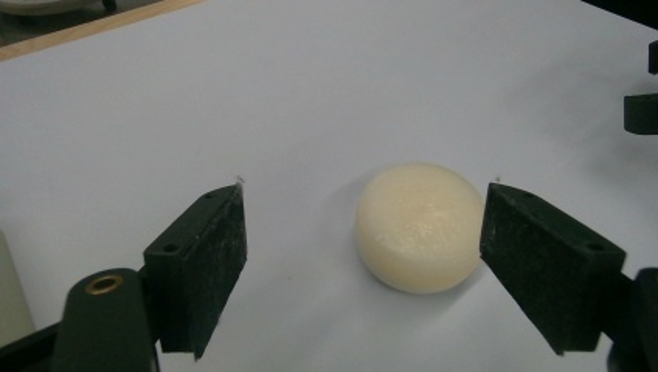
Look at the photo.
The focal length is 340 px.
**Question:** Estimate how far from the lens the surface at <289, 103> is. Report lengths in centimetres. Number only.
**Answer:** 25.8

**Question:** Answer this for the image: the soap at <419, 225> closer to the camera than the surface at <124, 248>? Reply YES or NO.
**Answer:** YES.

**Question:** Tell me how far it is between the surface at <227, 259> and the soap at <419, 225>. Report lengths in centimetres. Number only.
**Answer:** 10.0

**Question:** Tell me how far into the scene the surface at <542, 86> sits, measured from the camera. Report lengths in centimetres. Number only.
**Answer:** 27.1

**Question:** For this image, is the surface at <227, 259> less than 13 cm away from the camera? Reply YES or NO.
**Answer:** YES.

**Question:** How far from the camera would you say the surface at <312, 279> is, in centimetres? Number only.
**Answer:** 17.7

